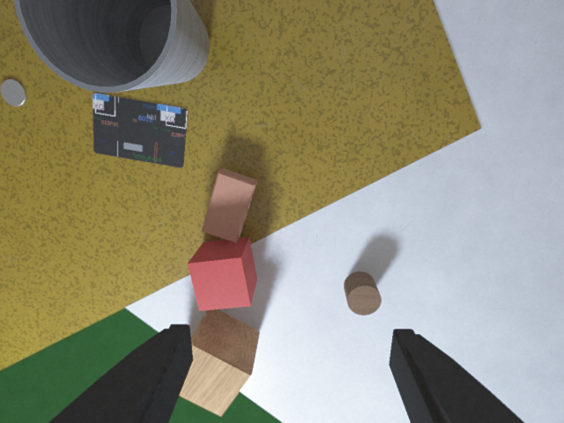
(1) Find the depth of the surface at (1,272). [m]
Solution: I'd say 0.35 m.
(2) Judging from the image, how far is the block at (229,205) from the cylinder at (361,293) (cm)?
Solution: Looks like 15 cm.
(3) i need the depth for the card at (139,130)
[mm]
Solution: Around 299 mm.
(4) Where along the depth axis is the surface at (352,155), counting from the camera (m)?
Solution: About 0.30 m from the camera.
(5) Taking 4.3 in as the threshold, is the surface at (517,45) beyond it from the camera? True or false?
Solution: true
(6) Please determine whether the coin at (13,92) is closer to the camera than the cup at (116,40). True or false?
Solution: false
